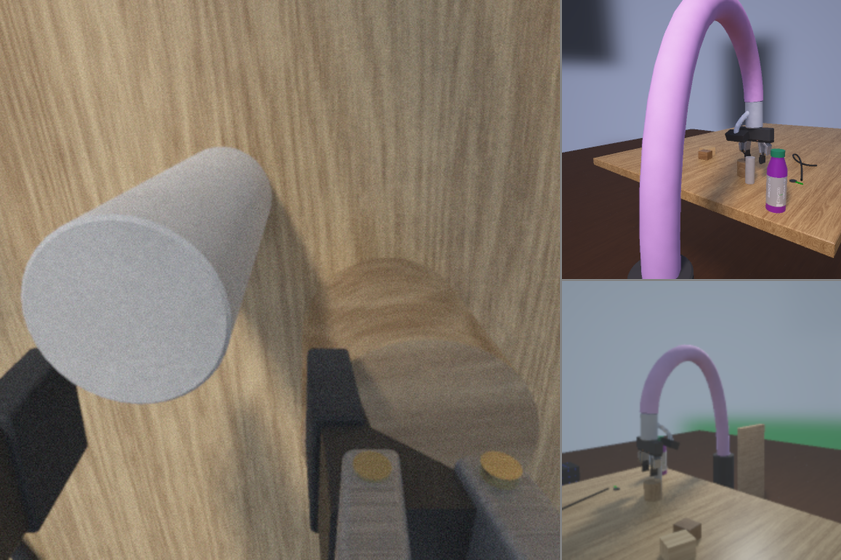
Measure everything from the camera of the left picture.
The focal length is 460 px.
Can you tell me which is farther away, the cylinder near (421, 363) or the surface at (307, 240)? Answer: The surface at (307, 240)
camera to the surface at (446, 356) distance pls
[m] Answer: Approx. 0.090 meters
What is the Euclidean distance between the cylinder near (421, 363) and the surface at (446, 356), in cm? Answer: Approx. 0.5 centimeters
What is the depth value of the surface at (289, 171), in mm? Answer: Approx. 126 millimeters
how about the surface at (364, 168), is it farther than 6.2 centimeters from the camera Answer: Yes
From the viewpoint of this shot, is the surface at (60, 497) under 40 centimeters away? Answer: Yes
